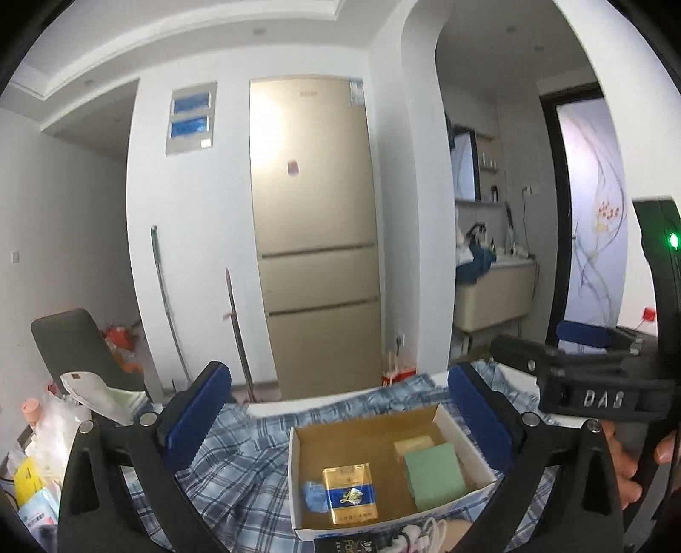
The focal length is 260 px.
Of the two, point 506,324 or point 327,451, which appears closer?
point 327,451

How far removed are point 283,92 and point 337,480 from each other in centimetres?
128.6

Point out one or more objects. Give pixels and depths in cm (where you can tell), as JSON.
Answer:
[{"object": "gold pack", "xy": [350, 493], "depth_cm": 22.7}, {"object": "gold fridge", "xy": [315, 234], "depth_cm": 107.4}, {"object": "beige block", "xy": [413, 445], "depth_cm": 32.1}, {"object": "blue plaid cloth", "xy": [238, 468], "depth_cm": 29.4}, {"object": "dark chair", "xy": [72, 345]}, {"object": "open cardboard box", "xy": [294, 468], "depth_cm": 28.7}]

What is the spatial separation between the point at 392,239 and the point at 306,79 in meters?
1.054

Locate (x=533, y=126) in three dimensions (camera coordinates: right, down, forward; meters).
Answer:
(1.545, -1.283, 1.353)

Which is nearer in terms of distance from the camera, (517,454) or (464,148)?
(517,454)

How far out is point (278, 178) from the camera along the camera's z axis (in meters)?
0.989

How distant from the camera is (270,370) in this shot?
1.683 meters

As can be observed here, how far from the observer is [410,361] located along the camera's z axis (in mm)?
1529

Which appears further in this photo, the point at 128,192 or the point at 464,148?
the point at 464,148

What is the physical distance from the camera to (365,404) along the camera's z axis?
0.461 m

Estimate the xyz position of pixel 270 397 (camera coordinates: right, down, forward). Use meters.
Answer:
(-0.455, 0.719, 1.557)

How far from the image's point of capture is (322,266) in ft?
3.637

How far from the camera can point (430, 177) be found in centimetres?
122.1

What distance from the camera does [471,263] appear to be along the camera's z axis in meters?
1.348

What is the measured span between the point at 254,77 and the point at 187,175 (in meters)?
0.797

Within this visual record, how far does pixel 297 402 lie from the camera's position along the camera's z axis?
0.486 m

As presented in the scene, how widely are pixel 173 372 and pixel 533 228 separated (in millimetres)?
2943
